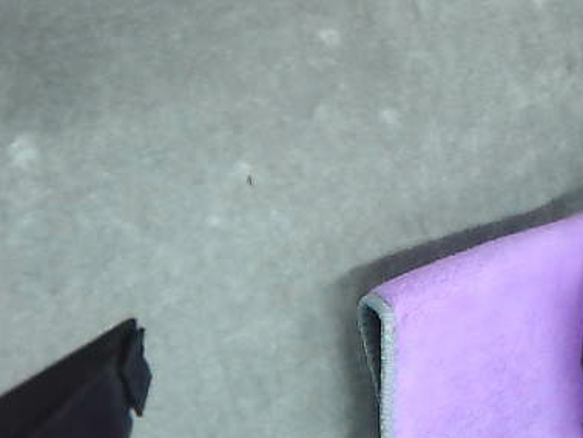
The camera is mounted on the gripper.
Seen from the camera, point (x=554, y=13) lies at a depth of 35cm.
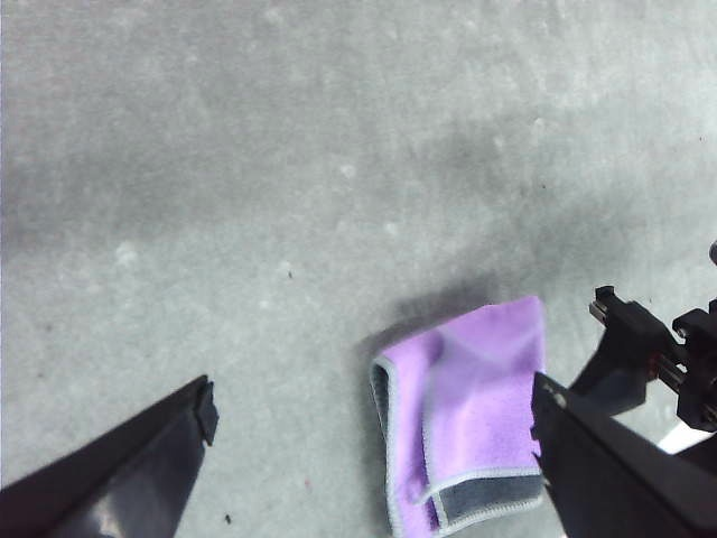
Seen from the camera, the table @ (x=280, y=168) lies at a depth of 28cm.
